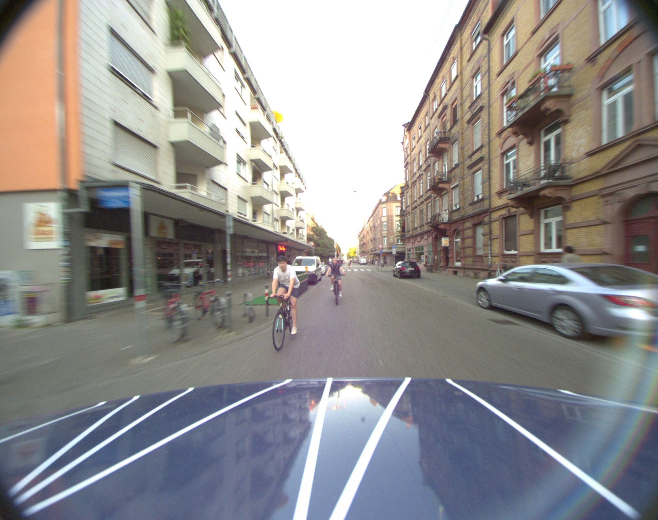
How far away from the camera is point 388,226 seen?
183 feet

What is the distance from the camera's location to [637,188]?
7.10m

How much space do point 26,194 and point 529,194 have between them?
56.1 feet

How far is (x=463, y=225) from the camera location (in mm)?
17496

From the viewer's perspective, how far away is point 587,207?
8.64m

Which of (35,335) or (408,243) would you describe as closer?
(35,335)

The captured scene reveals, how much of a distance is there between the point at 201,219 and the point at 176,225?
1134mm

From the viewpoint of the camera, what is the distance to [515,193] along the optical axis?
11.1m

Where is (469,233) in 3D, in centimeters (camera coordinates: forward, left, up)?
(1694, -1019, 212)

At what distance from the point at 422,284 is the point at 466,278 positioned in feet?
13.9

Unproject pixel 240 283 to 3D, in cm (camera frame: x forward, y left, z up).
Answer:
(1617, 626, -147)

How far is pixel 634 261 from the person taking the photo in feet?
25.5

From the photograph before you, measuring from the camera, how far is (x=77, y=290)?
628 cm

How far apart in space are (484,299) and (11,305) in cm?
1281

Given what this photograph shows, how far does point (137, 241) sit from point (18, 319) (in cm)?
340

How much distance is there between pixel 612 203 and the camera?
7.83 meters

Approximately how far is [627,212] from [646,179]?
42.8 inches

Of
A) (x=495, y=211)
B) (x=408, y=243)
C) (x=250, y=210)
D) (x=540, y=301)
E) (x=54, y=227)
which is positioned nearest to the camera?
(x=540, y=301)

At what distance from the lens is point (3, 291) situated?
5800 millimetres

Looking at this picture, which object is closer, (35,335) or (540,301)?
(540,301)

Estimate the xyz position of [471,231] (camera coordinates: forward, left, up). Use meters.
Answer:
(16.65, -10.18, 2.21)

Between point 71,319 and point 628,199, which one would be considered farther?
point 628,199

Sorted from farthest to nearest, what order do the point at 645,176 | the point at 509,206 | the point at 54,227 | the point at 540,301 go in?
the point at 509,206 → the point at 645,176 → the point at 54,227 → the point at 540,301
